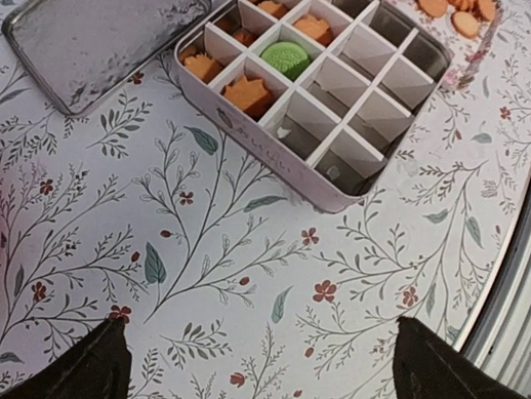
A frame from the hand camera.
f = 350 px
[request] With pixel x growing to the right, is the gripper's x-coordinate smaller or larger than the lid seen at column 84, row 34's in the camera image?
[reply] larger
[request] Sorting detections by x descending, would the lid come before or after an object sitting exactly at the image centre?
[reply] after
